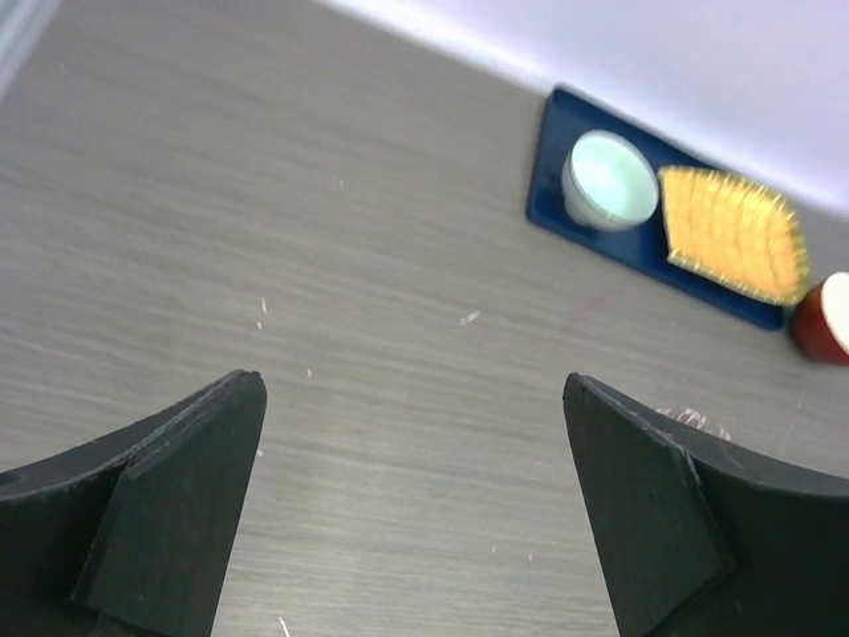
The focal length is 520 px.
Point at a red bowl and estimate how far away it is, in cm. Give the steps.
Position in the image: (820, 317)
Edges: (819, 283), (819, 361)
Apparent size = 361 − 283 = 78 px
True size ≈ 9.2 cm
Distance from the camera = focal length × true size ÷ apparent size = 520 × 9.2 ÷ 78 = 61.3 cm
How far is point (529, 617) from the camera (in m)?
0.41
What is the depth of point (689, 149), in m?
0.70
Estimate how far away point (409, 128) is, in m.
0.55
